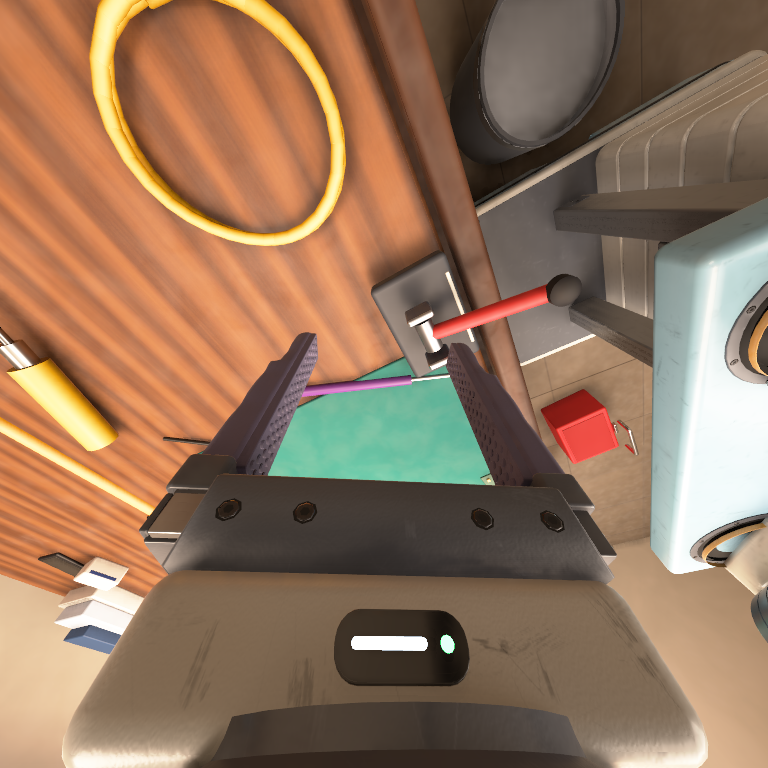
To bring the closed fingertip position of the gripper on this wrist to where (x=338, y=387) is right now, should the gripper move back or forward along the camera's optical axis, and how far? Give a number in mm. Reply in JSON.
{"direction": "forward", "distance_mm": 225}

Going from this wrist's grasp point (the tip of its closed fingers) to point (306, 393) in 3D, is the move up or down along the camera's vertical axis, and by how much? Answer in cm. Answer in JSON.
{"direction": "down", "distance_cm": 3.5}

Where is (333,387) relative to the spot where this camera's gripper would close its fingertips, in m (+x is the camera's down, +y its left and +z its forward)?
(0.026, 0.073, 0.226)

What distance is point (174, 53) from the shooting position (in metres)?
0.225

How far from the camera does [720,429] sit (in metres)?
0.265

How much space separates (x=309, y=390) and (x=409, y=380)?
146 mm

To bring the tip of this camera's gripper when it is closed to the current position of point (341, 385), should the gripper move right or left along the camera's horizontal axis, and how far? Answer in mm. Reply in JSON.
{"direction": "left", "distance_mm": 62}

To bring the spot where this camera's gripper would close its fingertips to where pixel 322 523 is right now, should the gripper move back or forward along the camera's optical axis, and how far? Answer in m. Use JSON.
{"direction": "back", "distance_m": 0.114}

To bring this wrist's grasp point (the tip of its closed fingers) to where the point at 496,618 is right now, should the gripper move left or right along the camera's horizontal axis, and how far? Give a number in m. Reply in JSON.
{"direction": "right", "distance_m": 0.018}

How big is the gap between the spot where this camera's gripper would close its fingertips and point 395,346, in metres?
0.207

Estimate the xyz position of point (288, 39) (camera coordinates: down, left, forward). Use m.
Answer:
(-0.263, 0.073, 0.206)

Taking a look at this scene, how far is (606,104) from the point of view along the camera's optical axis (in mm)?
784

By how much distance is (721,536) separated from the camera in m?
0.366

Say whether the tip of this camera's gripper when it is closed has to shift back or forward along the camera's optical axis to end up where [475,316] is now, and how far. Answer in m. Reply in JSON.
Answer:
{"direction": "forward", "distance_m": 0.099}

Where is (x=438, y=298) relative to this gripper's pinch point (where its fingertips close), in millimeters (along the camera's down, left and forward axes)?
(-75, -61, 136)

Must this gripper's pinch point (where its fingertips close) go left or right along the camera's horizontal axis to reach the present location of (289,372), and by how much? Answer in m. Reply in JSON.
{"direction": "left", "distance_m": 0.042}

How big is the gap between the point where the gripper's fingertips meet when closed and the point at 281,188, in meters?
0.233

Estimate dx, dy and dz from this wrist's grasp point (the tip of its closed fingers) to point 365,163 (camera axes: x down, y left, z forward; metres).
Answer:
(-0.196, 0.018, 0.098)
